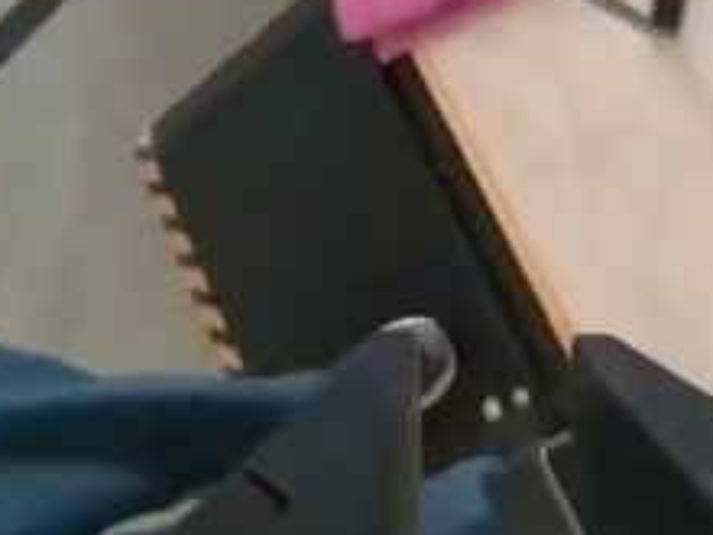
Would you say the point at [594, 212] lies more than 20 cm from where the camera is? Yep
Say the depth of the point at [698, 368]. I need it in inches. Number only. 14
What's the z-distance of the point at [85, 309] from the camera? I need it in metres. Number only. 1.76
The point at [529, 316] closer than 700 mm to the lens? Yep
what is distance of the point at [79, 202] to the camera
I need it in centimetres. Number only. 176
